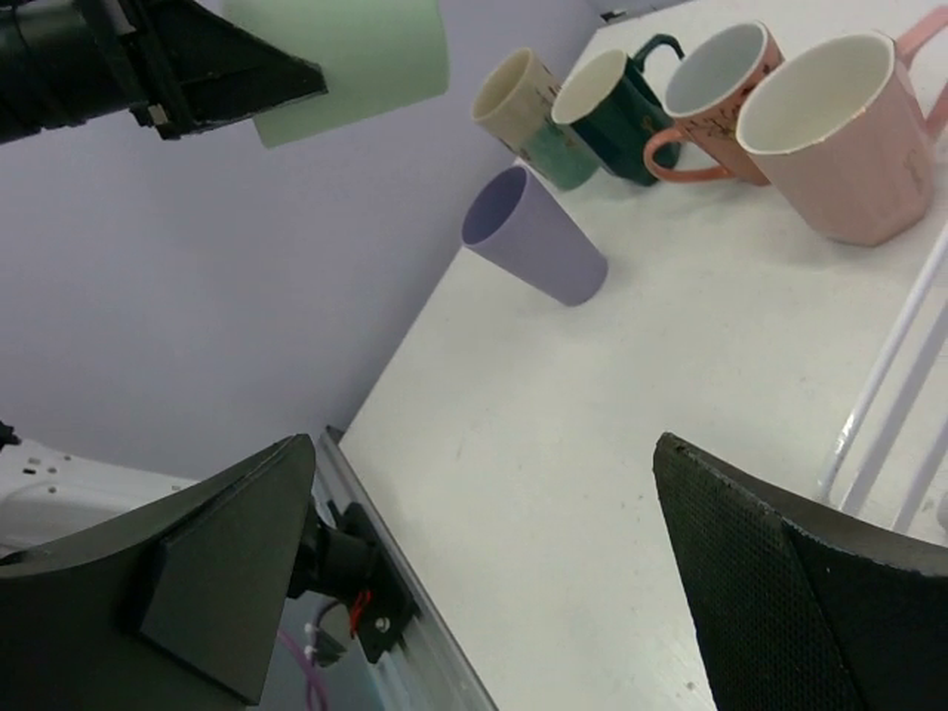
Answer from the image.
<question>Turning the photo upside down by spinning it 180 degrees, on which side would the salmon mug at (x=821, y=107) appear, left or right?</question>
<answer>left</answer>
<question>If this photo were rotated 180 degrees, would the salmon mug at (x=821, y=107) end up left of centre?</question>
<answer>yes</answer>
